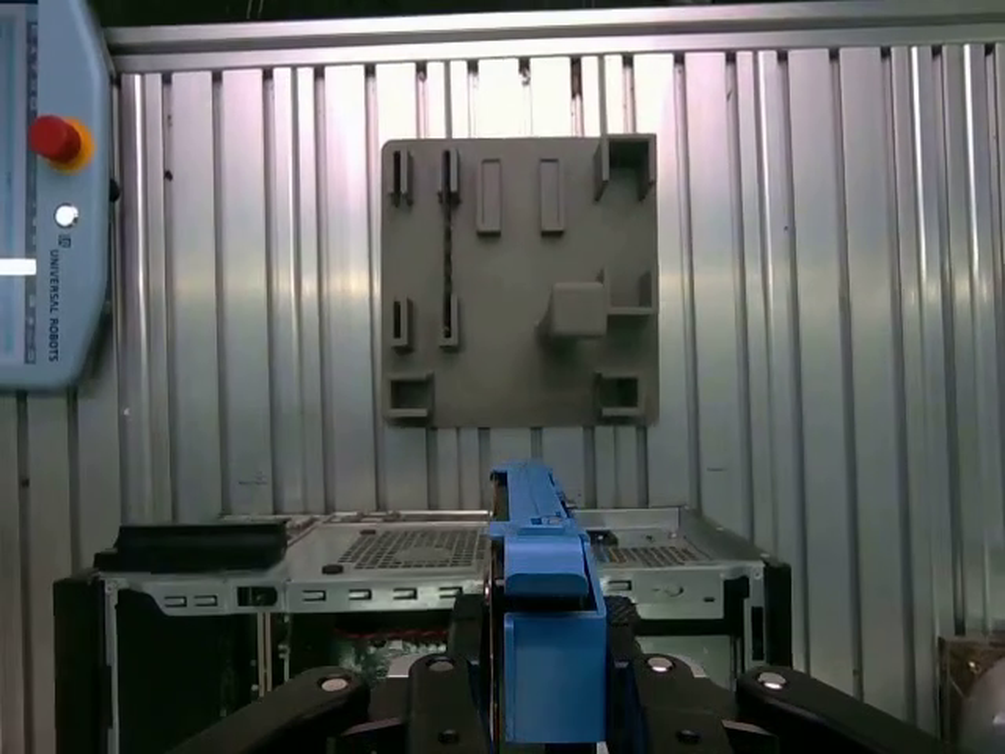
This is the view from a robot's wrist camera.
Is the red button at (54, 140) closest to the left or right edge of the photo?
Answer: Left
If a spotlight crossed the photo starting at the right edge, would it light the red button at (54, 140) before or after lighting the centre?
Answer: After
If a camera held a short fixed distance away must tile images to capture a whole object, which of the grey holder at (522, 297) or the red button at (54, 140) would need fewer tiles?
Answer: The red button
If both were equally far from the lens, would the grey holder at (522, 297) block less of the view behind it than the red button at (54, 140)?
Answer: No
